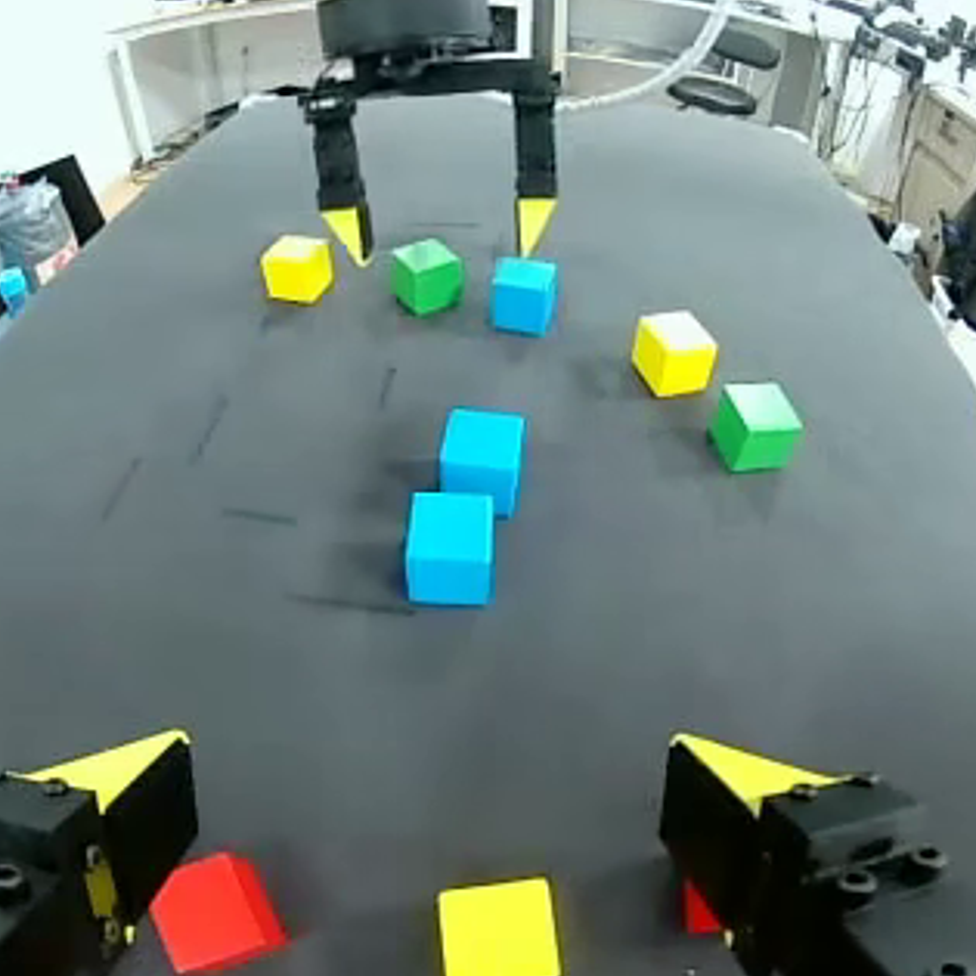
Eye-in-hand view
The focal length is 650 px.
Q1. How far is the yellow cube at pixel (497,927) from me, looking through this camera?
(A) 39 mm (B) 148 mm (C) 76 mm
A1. B

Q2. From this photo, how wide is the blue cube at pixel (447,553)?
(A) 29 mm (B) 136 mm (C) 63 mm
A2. A

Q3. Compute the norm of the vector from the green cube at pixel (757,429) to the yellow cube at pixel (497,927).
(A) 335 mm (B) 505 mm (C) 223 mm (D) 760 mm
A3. C

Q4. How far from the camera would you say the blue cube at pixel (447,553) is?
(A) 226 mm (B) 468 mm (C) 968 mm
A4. A

